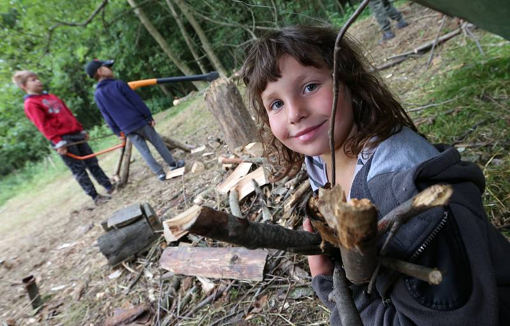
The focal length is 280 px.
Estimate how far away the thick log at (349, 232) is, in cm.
53.7
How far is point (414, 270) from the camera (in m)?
0.592
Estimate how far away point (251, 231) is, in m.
0.583
